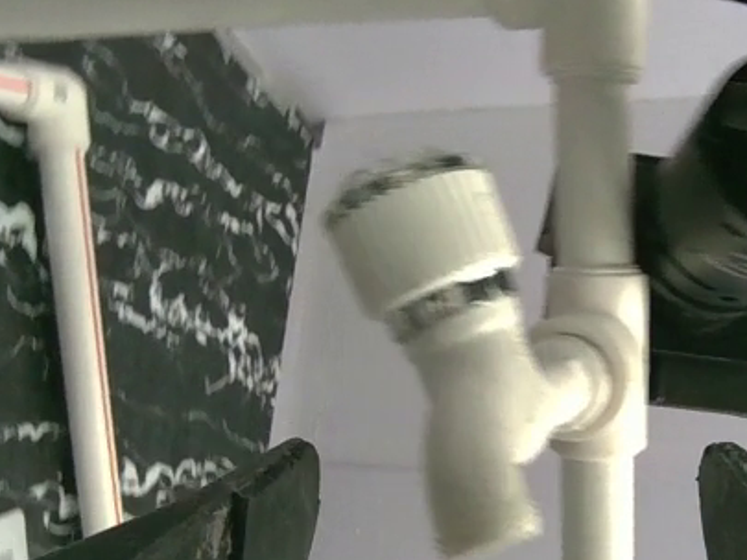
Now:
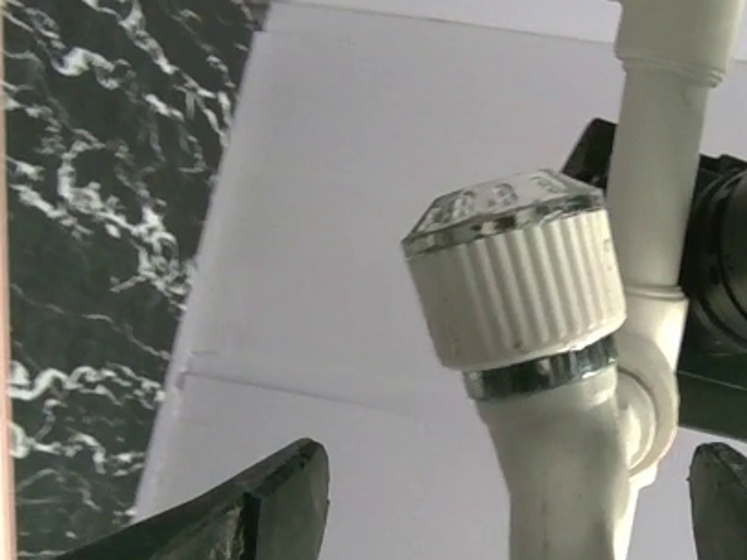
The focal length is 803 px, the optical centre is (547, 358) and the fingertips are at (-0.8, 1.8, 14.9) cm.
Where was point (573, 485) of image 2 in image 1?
[472, 391]
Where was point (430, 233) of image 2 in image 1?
[335, 203]
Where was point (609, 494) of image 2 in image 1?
[510, 399]
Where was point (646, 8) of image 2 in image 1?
[557, 25]
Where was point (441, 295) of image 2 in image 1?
[350, 255]
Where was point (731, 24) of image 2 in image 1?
[632, 23]
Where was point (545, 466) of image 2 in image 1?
[451, 381]
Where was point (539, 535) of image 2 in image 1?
[445, 431]
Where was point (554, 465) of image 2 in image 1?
[458, 378]
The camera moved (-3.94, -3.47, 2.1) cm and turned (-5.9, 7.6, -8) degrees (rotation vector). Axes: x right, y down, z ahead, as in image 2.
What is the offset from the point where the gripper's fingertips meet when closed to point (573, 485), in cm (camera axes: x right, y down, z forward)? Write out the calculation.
Match in image 1: (472, 391)
Lens distortion: small
Corrected for the turn = (472, 391) rotated by (5.9, -7.6, 8) degrees = (364, 290)
Parallax in x = 364 - 573 = -209 px
Pixels from centre = 364 - 547 = -183 px
Depth = (focal length * move right - pixels from centre * move ahead) / parallax = (803 * (-3.94) - (-183) * 2.1) / (-209) = (-3163.82 - (-384.3)) / (-209) = -2779.52 / (-209) = 13.3 cm
Right of the camera = (x - centre x) * depth / focal length = (573 - 547) * 13.3 / 803 = 0.4 cm
Down from the camera = (y - centre y) * depth / focal length = (485 - 358) * 13.3 / 803 = 2.1 cm
From the fingertips = (right, down, depth) - fingertips = (0.4, 2.1, 13.3) - (-0.8, 1.8, 14.9) = (1.2, 0.3, -1.6) cm
If I closed now, would that point be between the fingertips? maybe
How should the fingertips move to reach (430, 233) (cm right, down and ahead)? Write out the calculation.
Match in image 1: (335, 203)
Lens distortion: small
Corrected for the turn = (335, 203) rotated by (5.9, -7.6, 8) degrees = (240, 68)
Parallax in x = 240 - 430 = -190 px
Pixels from centre = 240 - 547 = -307 px
Depth = (focal length * move right - pixels from centre * move ahead) / parallax = (803 * (-3.94) - (-307) * 2.1) / (-190) = (-3163.82 - (-644.7)) / (-190) = -2519.12 / (-190) = 13.3 cm
Right of the camera = (x - centre x) * depth / focal length = (430 - 547) * 13.3 / 803 = -1.9 cm
Down from the camera = (y - centre y) * depth / focal length = (233 - 358) * 13.3 / 803 = -2.1 cm
From the fingertips = (right, down, depth) - fingertips = (-1.9, -2.1, 13.3) - (-0.8, 1.8, 14.9) = (-1.1, -3.9, -1.6) cm
If I closed now, would that point be between the fingertips? no
